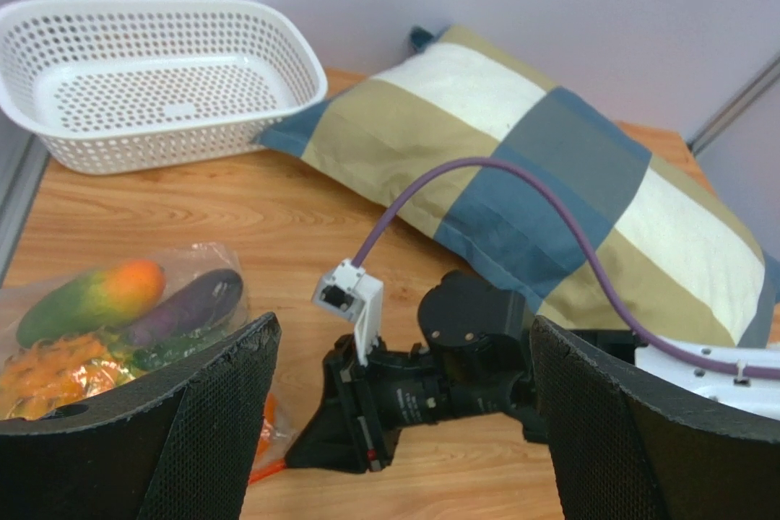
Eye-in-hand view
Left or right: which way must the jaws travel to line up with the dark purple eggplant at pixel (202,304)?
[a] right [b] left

b

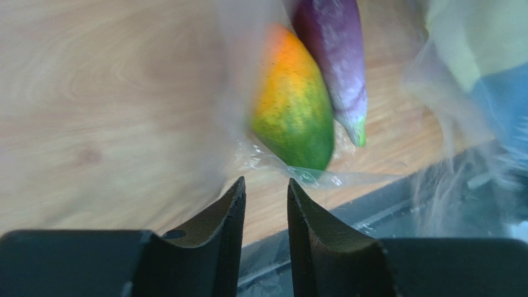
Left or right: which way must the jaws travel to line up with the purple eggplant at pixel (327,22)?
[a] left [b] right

b

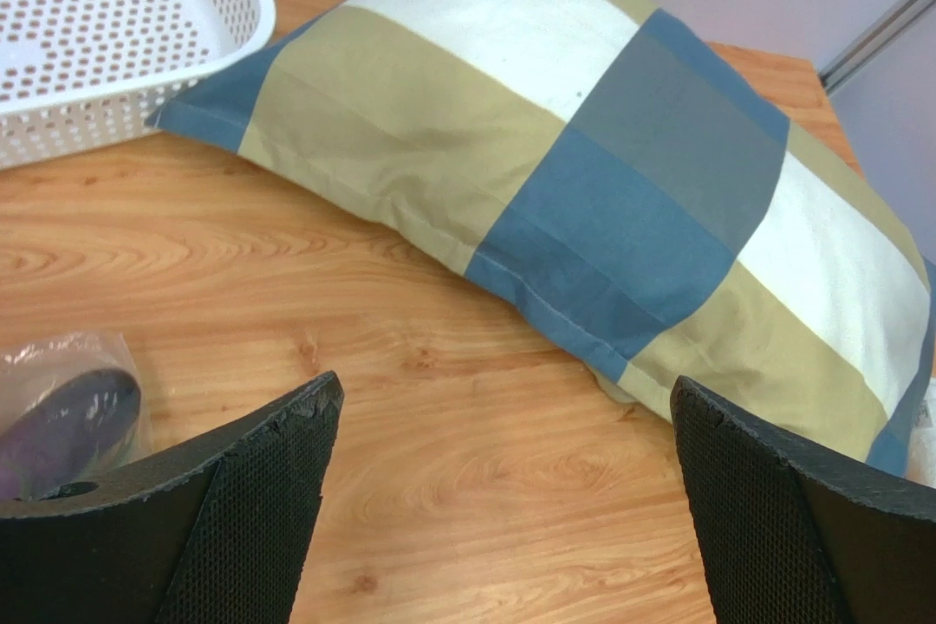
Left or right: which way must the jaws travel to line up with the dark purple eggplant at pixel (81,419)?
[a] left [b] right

a

